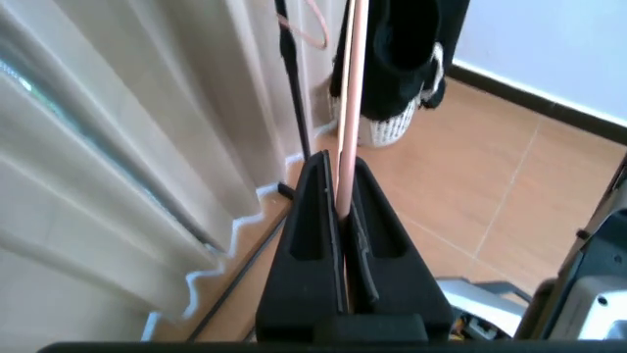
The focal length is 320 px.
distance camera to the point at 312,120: 1.41 m
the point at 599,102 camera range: 1.34 m
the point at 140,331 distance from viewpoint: 1.13 m
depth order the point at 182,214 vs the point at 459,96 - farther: The point at 459,96
